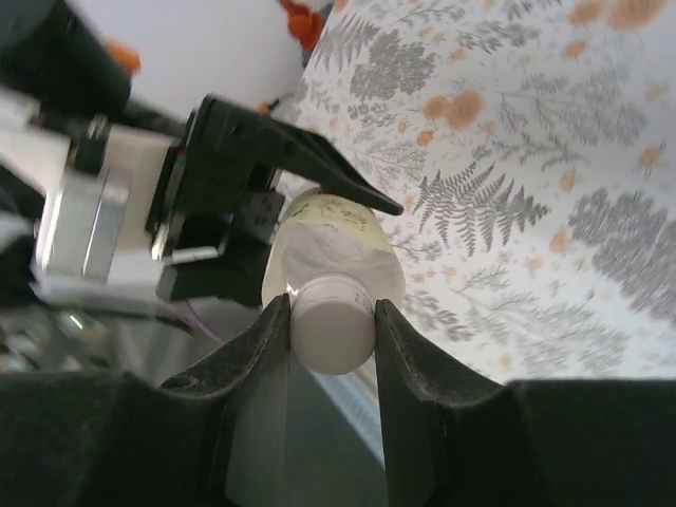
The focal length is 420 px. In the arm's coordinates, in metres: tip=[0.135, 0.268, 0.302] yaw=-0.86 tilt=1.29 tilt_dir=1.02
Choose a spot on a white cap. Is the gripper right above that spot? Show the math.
White cap: at (334, 305)
Spot straight below the gripper: (335, 305)
Offset right in the picture ≈ 0.013 m
Offset up in the picture ≈ -0.003 m
Picture right, in the arm's axes = (cos(yaw), sin(yaw)) = (cos(-0.86), sin(-0.86)) = (0.652, -0.758)
Picture up, in the arm's axes = (-sin(yaw), cos(yaw)) = (0.758, 0.652)
Move = offset right × picture right + offset up × picture up = 0.013 × (0.652, -0.758) + (-0.003) × (0.758, 0.652) = (0.006, -0.012) m
New position = tip + move = (0.135, 0.268) + (0.006, -0.012) = (0.141, 0.256) m
Distance to move = √(0.006² + (-0.012)²) = 0.013 m
Lined up (within 0.02 m)? 0.013 < 0.02, so yes
